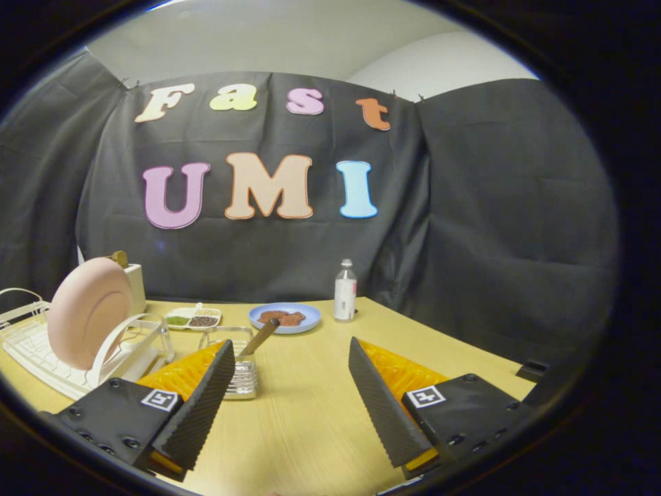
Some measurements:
> Need depth of the point at column 480, row 229 from the camera.
89.5 cm
> How much farther than the point at column 246, row 317 is the point at column 175, row 238 from the camera?
17.0 cm
> What's the range from the camera to the point at column 286, row 340?
48.0 cm
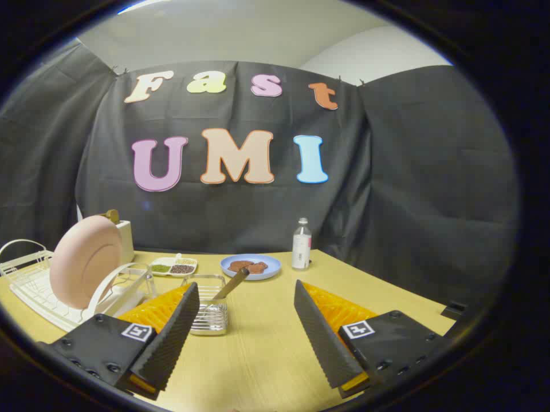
> Need depth of the point at column 390, row 235 from the camera.
96.0 cm
> How much farther than the point at column 209, row 246 is the point at column 316, row 200 from the camera?
14.2 cm
> What's the range from the camera to the point at column 353, row 318?
8.1 cm
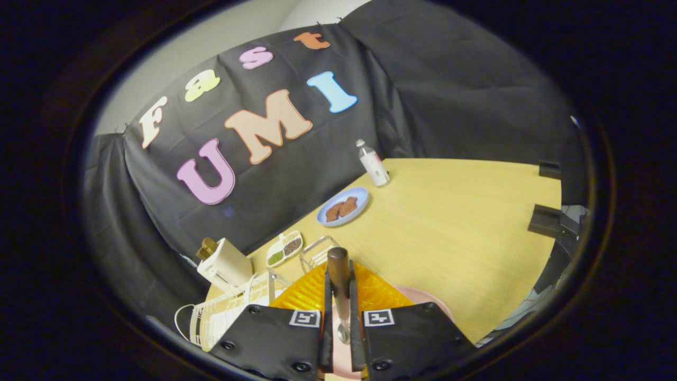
> Need depth of the point at column 367, row 263 from the camera.
34.2 cm
> How much farther than the point at column 229, row 150 is the point at column 429, row 157 from the camera?
37.0 cm
> What's the range from the camera to the point at column 201, row 207?
72.4 cm
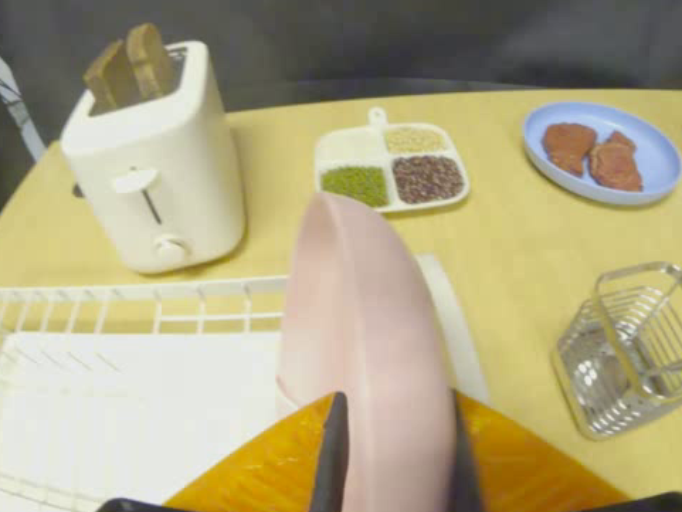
> Need depth of the point at column 556, row 281 from the camera.
39.4 cm
> How much farther than the point at column 74, row 437 is the point at column 384, row 3 from the camera?
34.7 cm
> What's the range from the camera to the point at column 657, row 74?
70.7 cm
